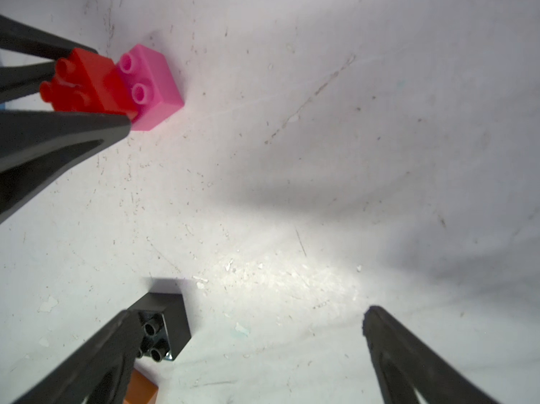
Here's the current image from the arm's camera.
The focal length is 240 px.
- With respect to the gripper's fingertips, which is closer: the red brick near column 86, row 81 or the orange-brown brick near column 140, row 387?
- The red brick.
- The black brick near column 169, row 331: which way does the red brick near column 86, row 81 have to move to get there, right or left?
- Right.
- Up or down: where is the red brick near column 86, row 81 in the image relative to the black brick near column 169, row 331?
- Up.
